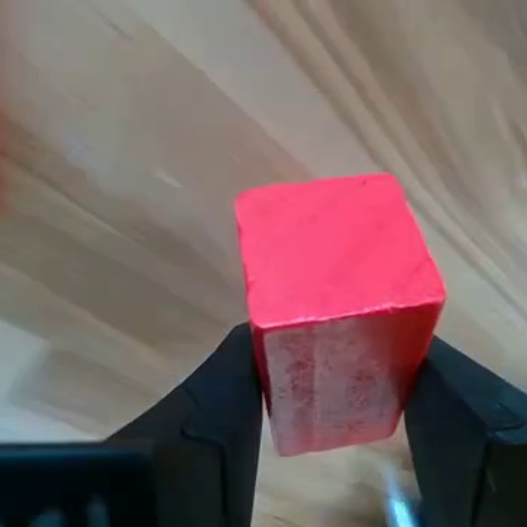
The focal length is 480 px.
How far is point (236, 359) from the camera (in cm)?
8.6
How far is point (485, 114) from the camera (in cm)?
12.3
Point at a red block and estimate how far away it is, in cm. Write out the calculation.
Pixel: (343, 283)
Edges: (252, 325), (444, 293)
Apparent size = sqrt((444 - 252)^2 + (325 - 293)^2) = 195 px
True size: about 2.9 cm
Distance = focal length * true size / apparent size = 480 * 2.9 / 195 = 7.1 cm
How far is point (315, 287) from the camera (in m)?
0.070
